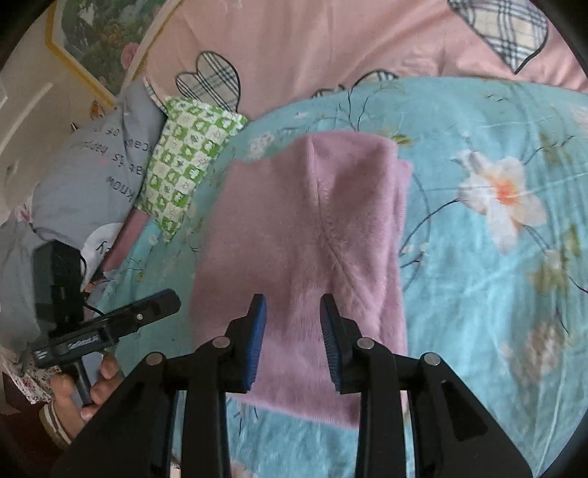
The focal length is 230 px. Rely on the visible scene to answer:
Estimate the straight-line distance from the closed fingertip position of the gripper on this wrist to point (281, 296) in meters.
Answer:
0.046

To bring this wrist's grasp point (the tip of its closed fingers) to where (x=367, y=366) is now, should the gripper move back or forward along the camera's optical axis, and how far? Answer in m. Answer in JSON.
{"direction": "back", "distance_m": 0.062}

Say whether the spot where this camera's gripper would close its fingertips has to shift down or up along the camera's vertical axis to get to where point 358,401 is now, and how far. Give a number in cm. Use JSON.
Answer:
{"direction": "down", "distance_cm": 7.2}

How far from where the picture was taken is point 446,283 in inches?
6.21

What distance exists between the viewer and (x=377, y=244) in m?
0.148

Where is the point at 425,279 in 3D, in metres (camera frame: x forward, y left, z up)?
(0.170, -0.113, -0.032)

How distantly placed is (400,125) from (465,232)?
0.150m

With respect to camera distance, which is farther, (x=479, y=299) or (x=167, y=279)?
(x=167, y=279)

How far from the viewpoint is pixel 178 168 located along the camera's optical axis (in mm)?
472

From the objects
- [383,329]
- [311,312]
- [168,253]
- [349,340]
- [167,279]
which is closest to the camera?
[349,340]

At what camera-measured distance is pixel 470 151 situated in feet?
0.563

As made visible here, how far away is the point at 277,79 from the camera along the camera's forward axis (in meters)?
0.338

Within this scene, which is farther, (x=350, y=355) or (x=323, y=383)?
(x=323, y=383)

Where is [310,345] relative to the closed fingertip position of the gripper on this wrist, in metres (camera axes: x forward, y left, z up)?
(0.018, -0.011, -0.035)

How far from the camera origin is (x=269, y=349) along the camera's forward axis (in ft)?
0.556

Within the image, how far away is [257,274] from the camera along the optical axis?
197mm

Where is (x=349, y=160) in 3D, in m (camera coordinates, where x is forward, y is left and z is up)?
(0.197, -0.052, 0.076)

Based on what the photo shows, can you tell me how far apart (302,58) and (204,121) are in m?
0.280

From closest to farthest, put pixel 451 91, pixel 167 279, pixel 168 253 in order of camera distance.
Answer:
pixel 451 91 < pixel 167 279 < pixel 168 253

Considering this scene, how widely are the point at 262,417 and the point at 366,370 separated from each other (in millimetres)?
182

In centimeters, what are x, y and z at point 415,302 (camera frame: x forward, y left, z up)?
(16.6, -10.2, -5.0)

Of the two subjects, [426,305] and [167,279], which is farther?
[167,279]

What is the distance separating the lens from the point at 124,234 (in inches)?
20.14

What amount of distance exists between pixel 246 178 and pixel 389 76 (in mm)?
279

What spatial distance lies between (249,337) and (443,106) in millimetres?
313

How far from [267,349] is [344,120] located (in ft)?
1.003

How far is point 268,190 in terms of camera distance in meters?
0.260
